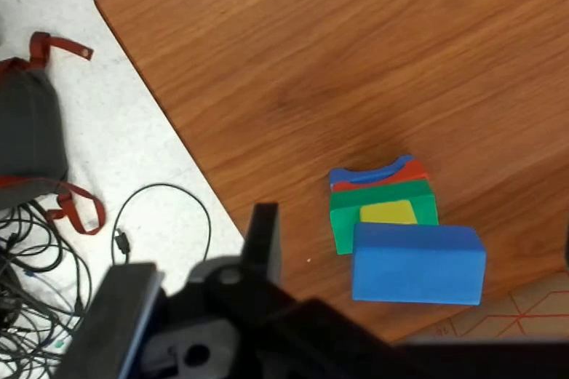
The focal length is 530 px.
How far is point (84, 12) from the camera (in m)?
1.10
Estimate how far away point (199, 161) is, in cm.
39.7
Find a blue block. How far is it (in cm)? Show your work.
Pixel: (418, 262)
Edge pixels: (353, 261), (484, 266)
Apparent size = √((484 − 353)² + (266 − 261)²) = 131 px
True size ≈ 6.0 cm
Depth = focal length × true size ÷ apparent size = 530 × 6.0 ÷ 131 = 24.3 cm
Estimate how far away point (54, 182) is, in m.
1.16
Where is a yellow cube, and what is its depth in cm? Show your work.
Pixel: (389, 212)
Edge pixels: (360, 212), (413, 212)
Apparent size = 413 − 360 = 53 px
True size ≈ 3.0 cm
Depth = focal length × true size ÷ apparent size = 530 × 3.0 ÷ 53 = 30.0 cm
